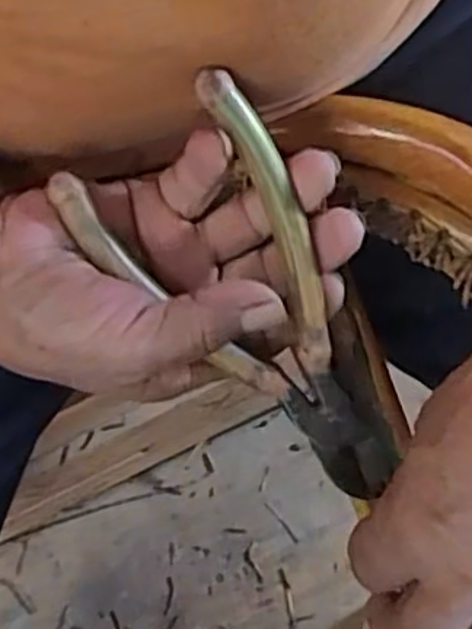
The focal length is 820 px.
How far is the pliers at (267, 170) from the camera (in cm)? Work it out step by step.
Edge pixels: (204, 70), (375, 496)
Actual span parallel to the image plane ≈ 16.9 cm
Span in pixels = √((375 - 204)² + (496 - 70)²) = 459 px
Depth = focal length · actual span / span in pixels = 820 · 16.9 / 459 = 30.2 cm
